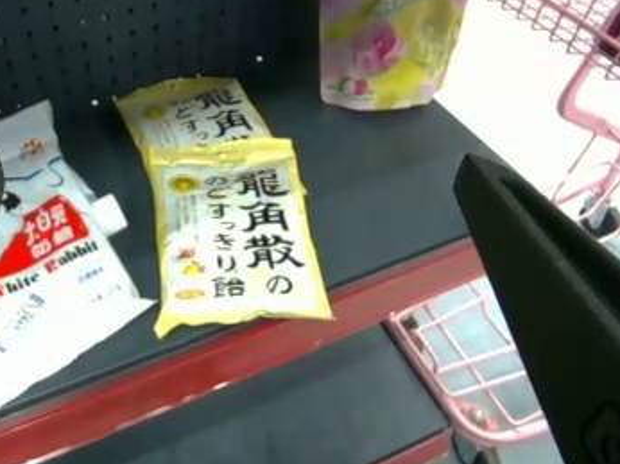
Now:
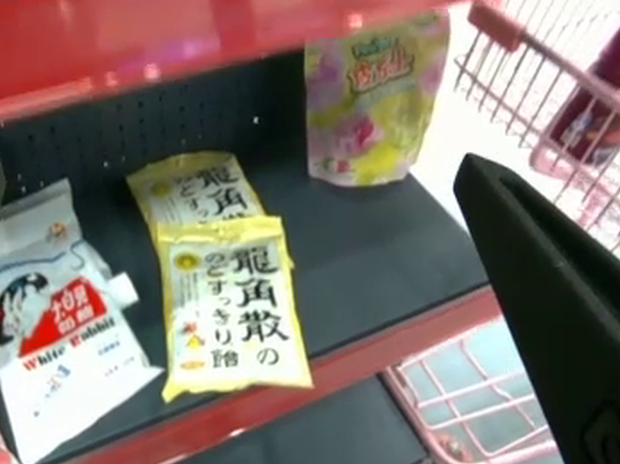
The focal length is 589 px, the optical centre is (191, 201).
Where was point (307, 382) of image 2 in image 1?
[326, 314]
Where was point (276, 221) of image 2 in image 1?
[286, 143]
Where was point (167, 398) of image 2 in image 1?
[160, 333]
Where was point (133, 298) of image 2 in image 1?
[121, 224]
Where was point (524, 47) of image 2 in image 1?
out of view
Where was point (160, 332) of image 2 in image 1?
[152, 261]
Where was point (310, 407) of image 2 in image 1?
[320, 372]
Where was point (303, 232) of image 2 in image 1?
[316, 158]
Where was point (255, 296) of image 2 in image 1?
[263, 220]
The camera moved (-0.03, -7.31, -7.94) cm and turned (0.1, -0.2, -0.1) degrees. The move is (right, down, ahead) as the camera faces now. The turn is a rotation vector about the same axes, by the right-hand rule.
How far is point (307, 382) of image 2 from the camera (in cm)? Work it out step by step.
Match in image 1: (326, 314)
Lens distortion: small
Corrected for the turn = (326, 314) rotated by (-0.1, 0.2, 0.1) degrees = (328, 315)
Parallax in y = 315 - 382 = -67 px
Pixels from centre = 315 - 201 = 114 px
Depth = (focal length * move down - pixels from centre * move ahead) / parallax = (589 * (-7.31) - 114 * (-7.94)) / (-67) = (-4305.59 - (-905.16)) / (-67) = -3400.43 / (-67) = 50.8 cm
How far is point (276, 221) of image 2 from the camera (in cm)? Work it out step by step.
Match in image 1: (286, 143)
Lens distortion: small
Corrected for the turn = (286, 143) rotated by (-0.1, 0.2, 0.1) degrees = (288, 144)
Parallax in y = 144 - 221 = -77 px
Pixels from centre = 144 - 201 = -57 px
Depth = (focal length * move down - pixels from centre * move ahead) / parallax = (589 * (-7.31) - (-57) * (-7.94)) / (-77) = (-4305.59 - 452.58) / (-77) = -4758.17 / (-77) = 61.8 cm
